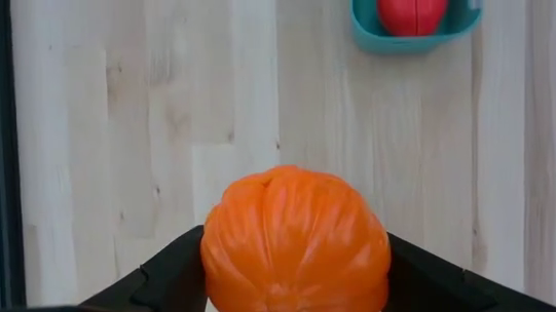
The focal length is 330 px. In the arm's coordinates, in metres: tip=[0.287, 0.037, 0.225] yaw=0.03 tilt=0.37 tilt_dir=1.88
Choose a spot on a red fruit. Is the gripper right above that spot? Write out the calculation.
Red fruit: pixel (410, 16)
Where the gripper would land: (296, 246)
Error right in the image ≈ 0.094 m
Error up in the image ≈ 0.164 m
Image right, in the arm's axes = (cos(yaw), sin(yaw)) = (cos(0.03), sin(0.03)) = (1.000, 0.030)
Image up, in the arm's axes = (-sin(yaw), cos(yaw)) = (-0.030, 1.000)
Move = error right * image right + error up * image up = 0.094 * (1.000, 0.030) + 0.164 * (-0.030, 1.000) = (0.089, 0.167) m
Target = tip + move = (0.287, 0.037) + (0.089, 0.167) = (0.376, 0.204) m
Length of the move = sqrt(0.089^2 + 0.167^2) = 0.189 m
Lined up (within 0.02 m)? 0.189 >= 0.02, so no
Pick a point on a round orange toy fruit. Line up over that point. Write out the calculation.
Round orange toy fruit: pixel (296, 251)
Where the gripper would land: (296, 246)
Error right in the image ≈ 0.001 m
Error up in the image ≈ 0.004 m
Image right, in the arm's axes = (cos(yaw), sin(yaw)) = (cos(0.03), sin(0.03)) = (1.000, 0.030)
Image up, in the arm's axes = (-sin(yaw), cos(yaw)) = (-0.030, 1.000)
Move = error right * image right + error up * image up = 0.001 * (1.000, 0.030) + 0.004 * (-0.030, 1.000) = (0.001, 0.004) m
Target = tip + move = (0.287, 0.037) + (0.001, 0.004) = (0.288, 0.041) m
Length of the move = sqrt(0.001^2 + 0.004^2) = 0.004 m
Lined up before the move (within 0.02 m)? 0.004 < 0.02, so yes
